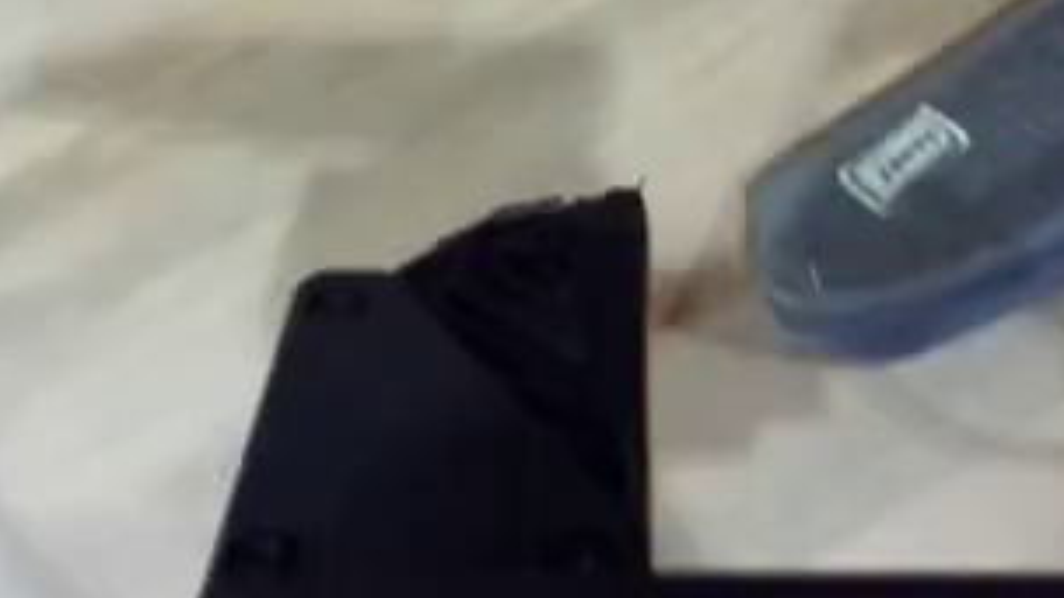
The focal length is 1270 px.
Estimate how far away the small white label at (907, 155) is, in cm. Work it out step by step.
Actual size ≈ 4.0 cm
Opposite edges: (855, 195), (955, 119)
Size in the image = √((955 - 855)² + (195 - 119)²) = 126 px
Depth = focal length × actual size / size in the image = 1270 × 4.0 / 126 = 40.3 cm
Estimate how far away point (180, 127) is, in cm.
38.2
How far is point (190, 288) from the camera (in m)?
0.38
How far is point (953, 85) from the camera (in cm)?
40.2
